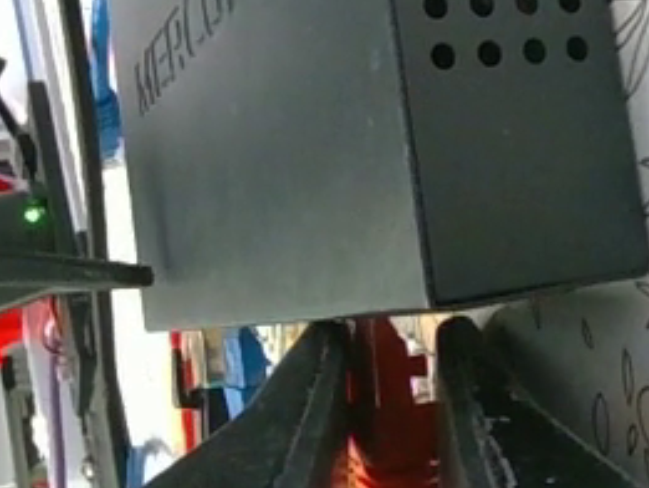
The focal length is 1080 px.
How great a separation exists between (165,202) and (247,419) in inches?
4.18

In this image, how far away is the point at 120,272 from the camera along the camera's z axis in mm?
218

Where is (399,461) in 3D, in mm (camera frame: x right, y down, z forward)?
(10, 28, 140)

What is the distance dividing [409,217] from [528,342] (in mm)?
40

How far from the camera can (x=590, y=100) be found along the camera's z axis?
0.349 feet

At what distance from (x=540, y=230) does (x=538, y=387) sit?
3.7 centimetres

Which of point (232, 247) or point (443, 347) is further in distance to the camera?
point (232, 247)

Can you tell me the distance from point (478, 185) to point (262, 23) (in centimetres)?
4.8

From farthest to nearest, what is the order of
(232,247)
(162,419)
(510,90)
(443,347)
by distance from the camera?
1. (162,419)
2. (232,247)
3. (443,347)
4. (510,90)

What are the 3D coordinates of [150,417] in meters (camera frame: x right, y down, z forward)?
(-0.067, 0.067, 0.428)

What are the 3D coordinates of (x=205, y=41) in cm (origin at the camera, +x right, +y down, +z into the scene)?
(-1.8, -3.1, 16.4)

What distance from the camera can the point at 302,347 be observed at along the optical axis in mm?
128

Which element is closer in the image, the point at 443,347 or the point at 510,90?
the point at 510,90

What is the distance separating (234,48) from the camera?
0.151 metres

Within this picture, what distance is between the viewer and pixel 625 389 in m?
0.116

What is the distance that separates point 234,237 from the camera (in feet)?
0.532

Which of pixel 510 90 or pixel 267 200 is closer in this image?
pixel 510 90

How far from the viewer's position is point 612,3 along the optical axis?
4.28 inches

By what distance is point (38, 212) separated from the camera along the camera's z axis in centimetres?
60.7

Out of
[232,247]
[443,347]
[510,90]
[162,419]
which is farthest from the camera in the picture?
[162,419]

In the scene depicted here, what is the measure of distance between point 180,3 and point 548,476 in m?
0.116

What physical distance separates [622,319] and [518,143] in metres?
0.025

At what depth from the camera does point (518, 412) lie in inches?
4.06
